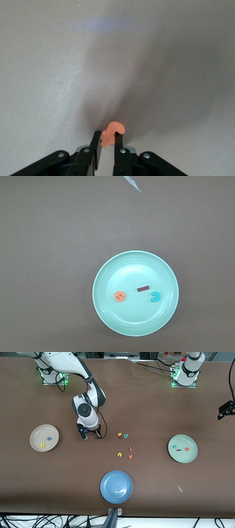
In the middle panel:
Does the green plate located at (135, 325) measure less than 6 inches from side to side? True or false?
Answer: False.
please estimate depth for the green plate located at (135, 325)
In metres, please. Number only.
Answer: 0.574
